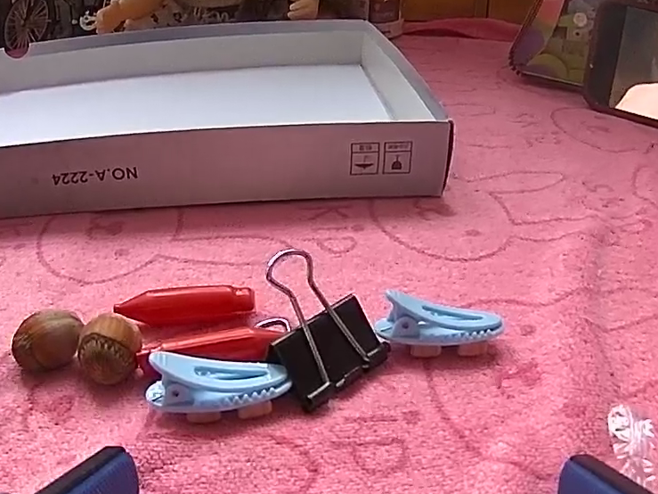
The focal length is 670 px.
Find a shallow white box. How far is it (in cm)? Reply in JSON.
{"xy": [314, 85], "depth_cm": 42.1}
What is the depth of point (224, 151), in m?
0.262
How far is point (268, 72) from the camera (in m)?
0.443
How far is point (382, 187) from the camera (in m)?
0.283
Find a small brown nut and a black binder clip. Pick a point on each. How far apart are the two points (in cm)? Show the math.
Small brown nut: at (111, 339), depth ~ 18.0 cm
Black binder clip: at (334, 347), depth ~ 18.7 cm
Difference across the image ~ 6.3 cm
Depth difference = 18.7 - 18.0 = 0.7 cm
Straight-line distance = sqrt(difference across the image**2 + depth difference**2) = sqrt(6.3**2 + 0.7**2) = 6.3 cm
